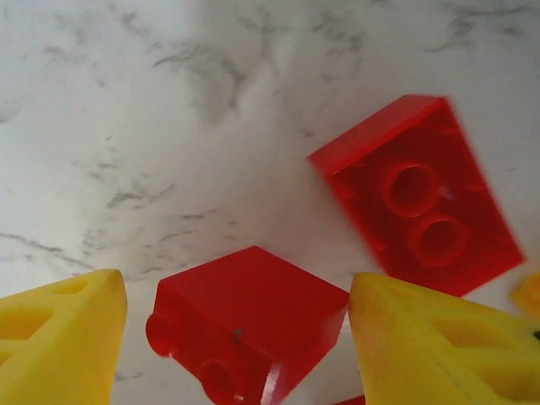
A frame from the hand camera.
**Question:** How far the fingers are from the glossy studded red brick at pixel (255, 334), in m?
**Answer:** 0.021

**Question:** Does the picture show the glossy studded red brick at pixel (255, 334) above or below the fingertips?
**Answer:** below

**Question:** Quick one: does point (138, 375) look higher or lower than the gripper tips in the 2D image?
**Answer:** lower

